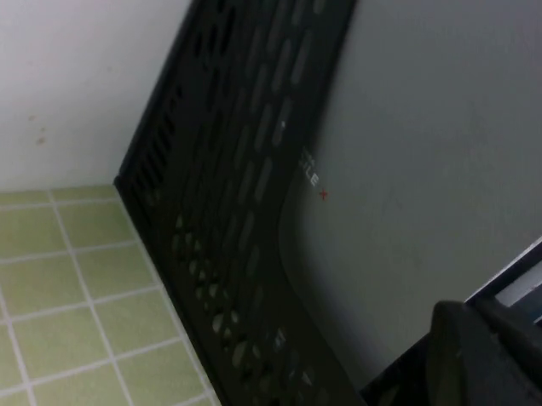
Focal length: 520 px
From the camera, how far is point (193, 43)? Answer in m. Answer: 0.325m
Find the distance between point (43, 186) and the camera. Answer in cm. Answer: 38.5cm
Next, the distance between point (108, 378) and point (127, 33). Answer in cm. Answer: 21.2cm
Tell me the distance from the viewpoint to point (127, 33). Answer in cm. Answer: 32.3cm
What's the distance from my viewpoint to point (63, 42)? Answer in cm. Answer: 30.5cm
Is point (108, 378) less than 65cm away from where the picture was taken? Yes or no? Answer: yes
